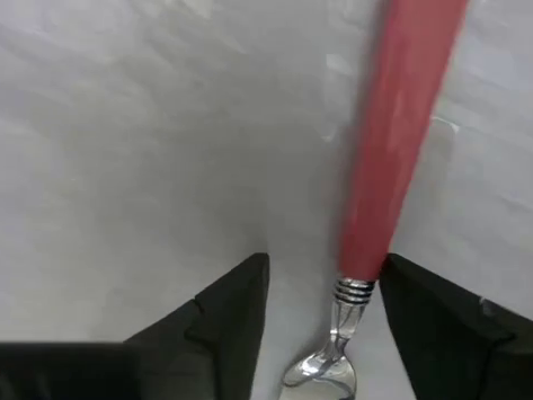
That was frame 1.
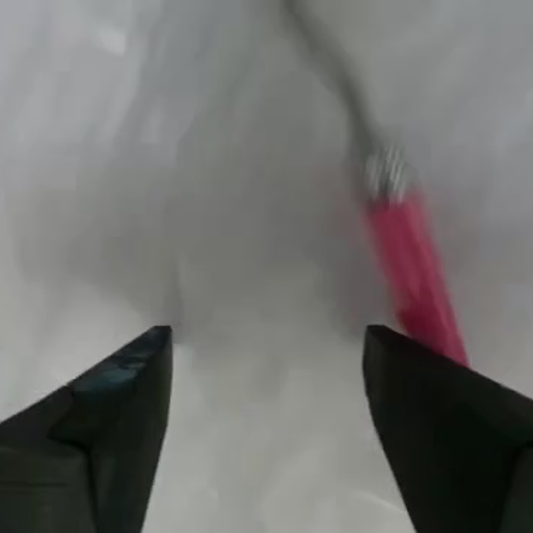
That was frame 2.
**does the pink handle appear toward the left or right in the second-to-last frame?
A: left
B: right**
B

